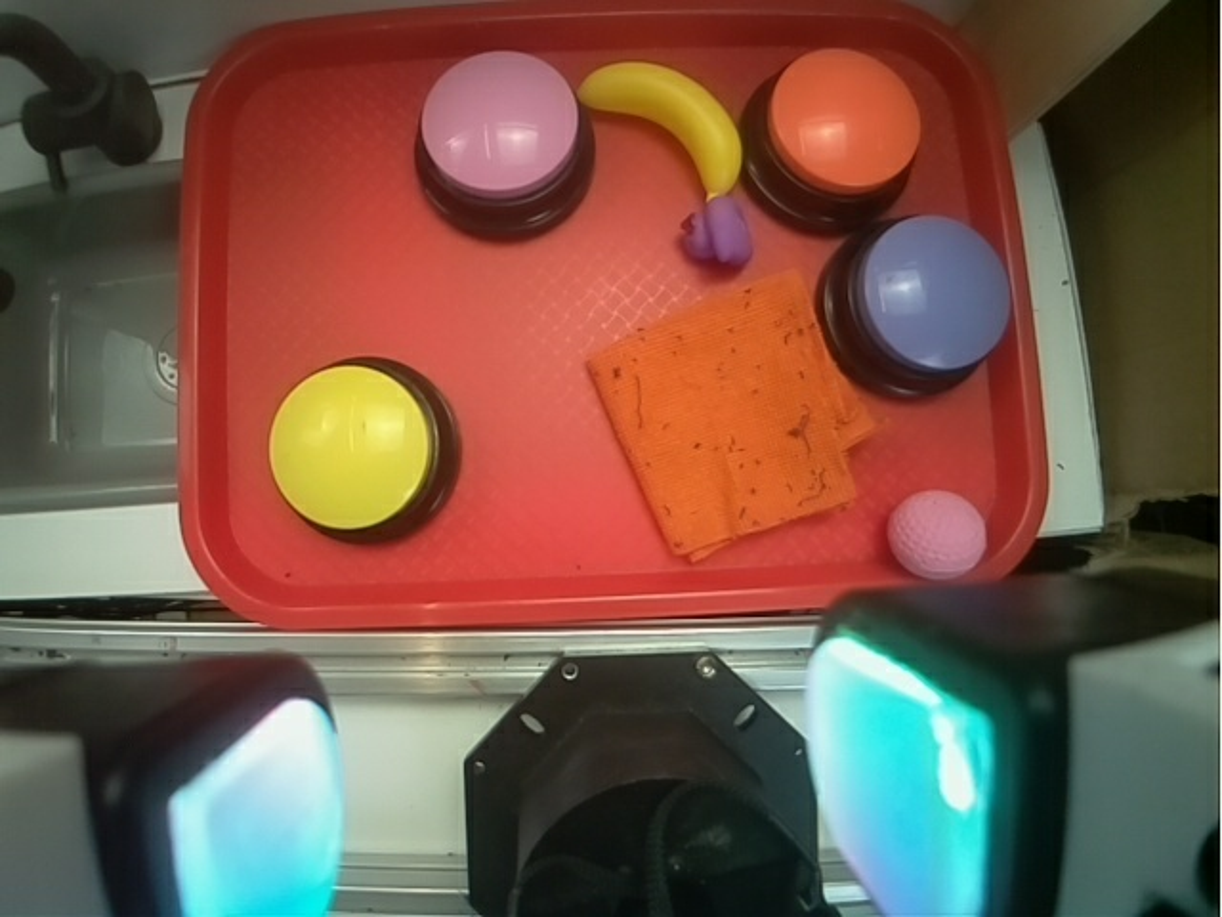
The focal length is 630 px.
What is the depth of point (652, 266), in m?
0.309
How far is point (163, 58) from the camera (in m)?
0.307
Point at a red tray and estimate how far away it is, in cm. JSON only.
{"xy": [306, 268], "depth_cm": 30.9}
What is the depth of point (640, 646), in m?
0.291
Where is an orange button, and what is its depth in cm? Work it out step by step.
Location: (831, 130)
Edges: (774, 86), (914, 156)
Apparent span = √((914 − 774)² + (156 − 86)²) = 157 px
Physical span ≈ 7.2 cm
Depth = focal length × physical span ÷ apparent span = 630 × 7.2 ÷ 157 = 28.9 cm
